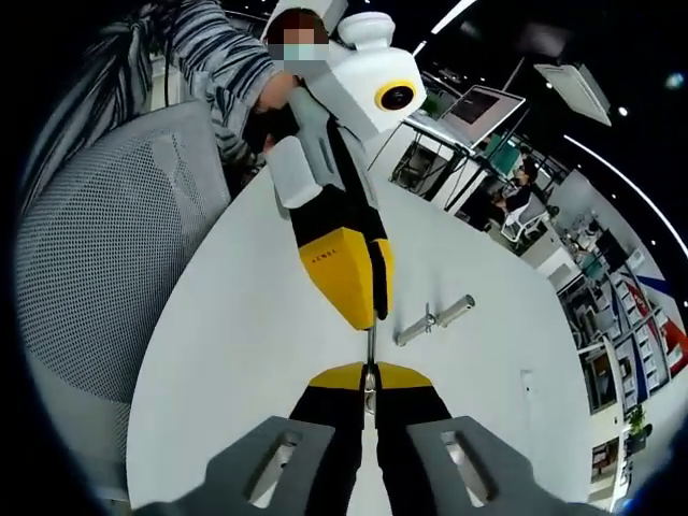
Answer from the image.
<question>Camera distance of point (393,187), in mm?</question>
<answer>It's about 549 millimetres away.</answer>
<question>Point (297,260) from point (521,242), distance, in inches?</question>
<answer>152.4 inches or so.</answer>
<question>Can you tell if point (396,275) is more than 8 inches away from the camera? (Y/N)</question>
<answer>Y</answer>
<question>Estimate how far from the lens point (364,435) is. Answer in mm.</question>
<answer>That's 180 millimetres.</answer>
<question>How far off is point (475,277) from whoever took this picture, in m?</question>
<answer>It's 0.453 metres away.</answer>
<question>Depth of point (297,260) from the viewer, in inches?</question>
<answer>It's about 11.2 inches away.</answer>
